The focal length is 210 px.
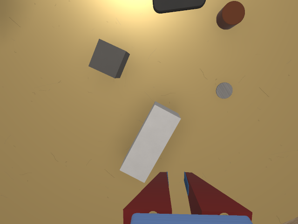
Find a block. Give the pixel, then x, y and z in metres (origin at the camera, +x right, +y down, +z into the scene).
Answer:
[150, 142], at (0.002, 0.040, 0.280)

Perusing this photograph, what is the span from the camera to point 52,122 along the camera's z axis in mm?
322

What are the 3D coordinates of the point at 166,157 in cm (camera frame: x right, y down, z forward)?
(2.7, 7.1, 32.4)

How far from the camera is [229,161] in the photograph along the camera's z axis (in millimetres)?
320

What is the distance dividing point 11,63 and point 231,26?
31.5cm

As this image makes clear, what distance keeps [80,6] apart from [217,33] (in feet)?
0.643

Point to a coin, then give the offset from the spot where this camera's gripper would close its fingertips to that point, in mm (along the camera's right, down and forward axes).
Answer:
[224, 90], offset (87, -83, 130)

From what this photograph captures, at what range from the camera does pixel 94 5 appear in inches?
11.45

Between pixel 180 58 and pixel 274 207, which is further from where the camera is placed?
pixel 274 207

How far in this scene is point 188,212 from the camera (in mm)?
338

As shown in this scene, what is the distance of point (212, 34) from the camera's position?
291mm

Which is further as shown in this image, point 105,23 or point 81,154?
point 81,154

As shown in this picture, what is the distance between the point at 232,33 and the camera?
0.949 feet

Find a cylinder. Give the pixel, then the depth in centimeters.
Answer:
(230, 15), 25.9 centimeters

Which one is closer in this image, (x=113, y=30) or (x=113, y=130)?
(x=113, y=30)

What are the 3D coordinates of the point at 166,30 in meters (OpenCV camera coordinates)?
(0.024, -0.114, 0.292)

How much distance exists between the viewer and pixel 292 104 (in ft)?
0.990

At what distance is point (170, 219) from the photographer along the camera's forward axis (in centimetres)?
9.2

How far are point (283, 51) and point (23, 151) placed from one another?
41.7 cm

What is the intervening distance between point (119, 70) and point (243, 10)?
173 mm
